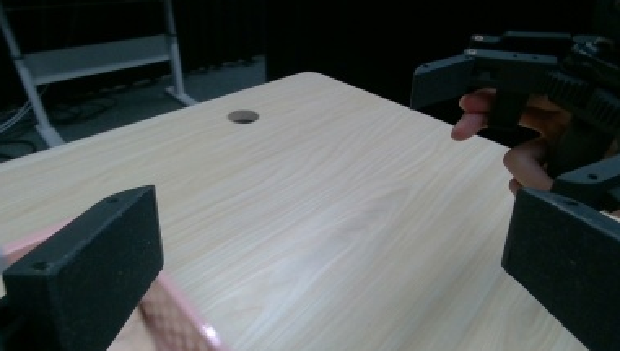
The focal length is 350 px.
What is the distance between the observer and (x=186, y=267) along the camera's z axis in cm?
32.0

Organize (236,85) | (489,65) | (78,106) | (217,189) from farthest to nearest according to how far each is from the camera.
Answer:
(236,85) → (78,106) → (217,189) → (489,65)

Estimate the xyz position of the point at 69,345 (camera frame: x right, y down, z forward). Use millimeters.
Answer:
(-38, 27, 54)

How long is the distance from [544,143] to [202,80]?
8.220 ft

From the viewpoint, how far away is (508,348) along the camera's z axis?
28.2 cm

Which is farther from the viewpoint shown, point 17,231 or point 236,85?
point 236,85

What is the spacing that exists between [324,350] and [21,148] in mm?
1992

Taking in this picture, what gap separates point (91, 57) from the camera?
1.799 meters

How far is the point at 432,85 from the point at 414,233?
21.1 centimetres

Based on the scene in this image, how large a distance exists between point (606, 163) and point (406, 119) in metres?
0.477

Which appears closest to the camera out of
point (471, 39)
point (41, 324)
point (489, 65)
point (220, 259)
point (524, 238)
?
point (41, 324)

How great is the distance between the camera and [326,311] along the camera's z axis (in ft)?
0.970

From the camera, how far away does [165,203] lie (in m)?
0.386

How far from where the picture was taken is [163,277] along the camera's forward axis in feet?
0.692

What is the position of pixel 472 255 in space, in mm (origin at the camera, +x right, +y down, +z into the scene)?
(164, 81, 360)

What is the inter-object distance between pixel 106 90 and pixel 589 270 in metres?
2.644

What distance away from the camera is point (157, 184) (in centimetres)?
41.2

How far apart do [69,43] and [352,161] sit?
215.9 cm

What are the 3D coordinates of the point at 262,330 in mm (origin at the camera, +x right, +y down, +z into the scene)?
(-37, 123, 278)

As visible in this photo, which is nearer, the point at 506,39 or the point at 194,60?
the point at 506,39

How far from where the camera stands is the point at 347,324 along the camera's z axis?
0.288m

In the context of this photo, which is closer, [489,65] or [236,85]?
[489,65]

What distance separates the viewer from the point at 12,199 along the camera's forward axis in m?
0.372
